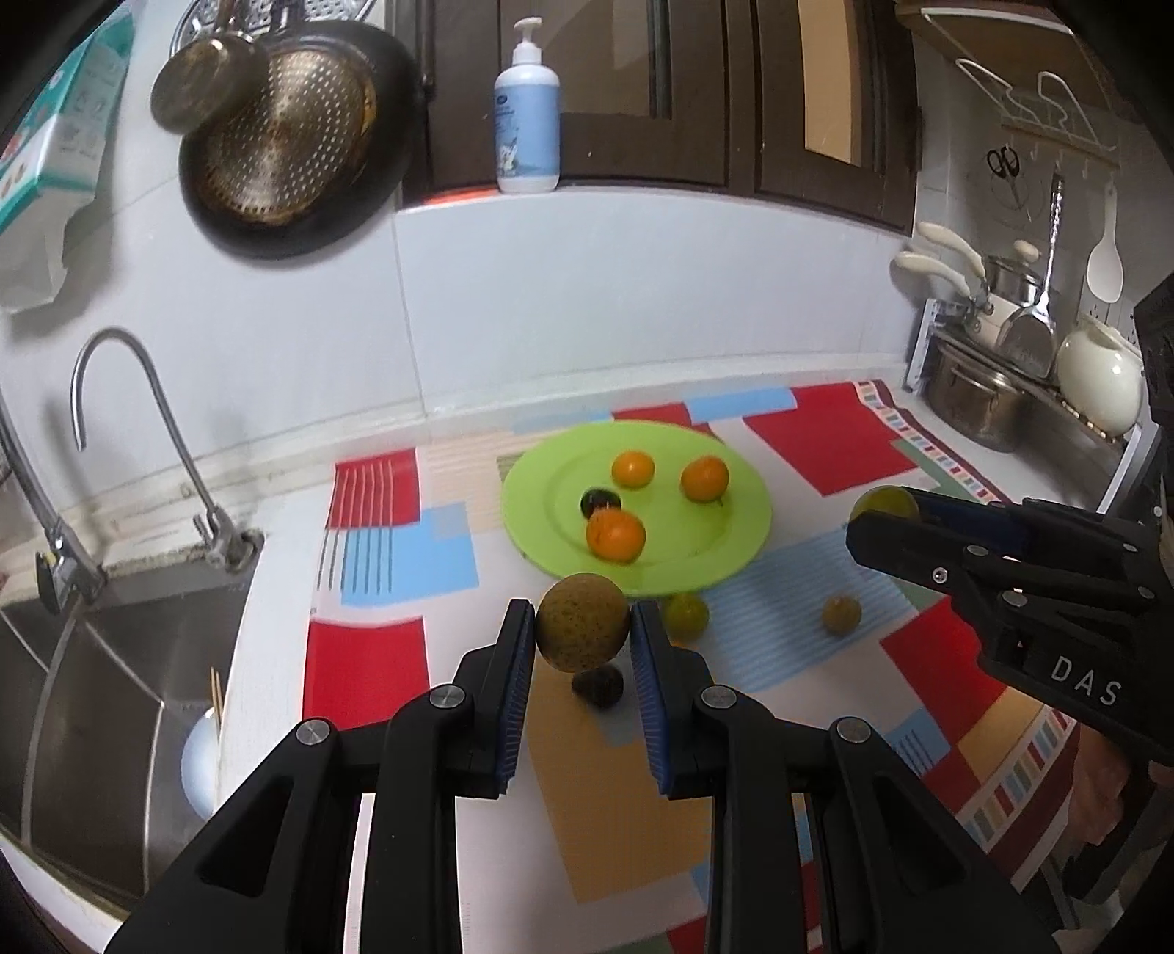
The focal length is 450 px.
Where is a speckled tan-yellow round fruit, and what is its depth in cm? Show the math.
Pixel: (582, 618)
Endpoints: (582, 573), (582, 671)
Span in pixels = 671 - 573 = 98 px
Actual span: about 2.5 cm
Distance = focal length * actual span / span in pixels = 450 * 2.5 / 98 = 11.5 cm
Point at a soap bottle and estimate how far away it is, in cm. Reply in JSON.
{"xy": [525, 117], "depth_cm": 28.3}
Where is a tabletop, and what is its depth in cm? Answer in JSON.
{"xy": [279, 587], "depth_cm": 30.3}
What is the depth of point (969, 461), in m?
0.427
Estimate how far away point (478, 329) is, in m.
0.390
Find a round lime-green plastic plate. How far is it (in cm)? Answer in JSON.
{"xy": [733, 528], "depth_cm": 32.9}
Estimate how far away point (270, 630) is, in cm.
26.8
